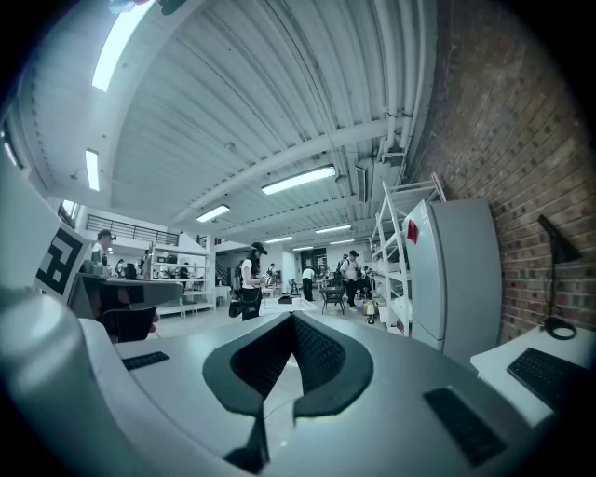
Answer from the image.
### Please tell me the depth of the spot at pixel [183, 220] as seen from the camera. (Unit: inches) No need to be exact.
Estimated at 133 inches.

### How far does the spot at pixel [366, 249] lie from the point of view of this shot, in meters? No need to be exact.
Its depth is about 4.03 meters.

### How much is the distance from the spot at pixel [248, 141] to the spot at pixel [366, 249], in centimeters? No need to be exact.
Around 402 centimeters.

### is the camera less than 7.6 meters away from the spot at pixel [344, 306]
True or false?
true

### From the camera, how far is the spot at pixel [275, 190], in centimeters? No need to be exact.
Around 221 centimeters.

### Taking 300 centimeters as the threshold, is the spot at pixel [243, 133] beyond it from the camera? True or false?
false

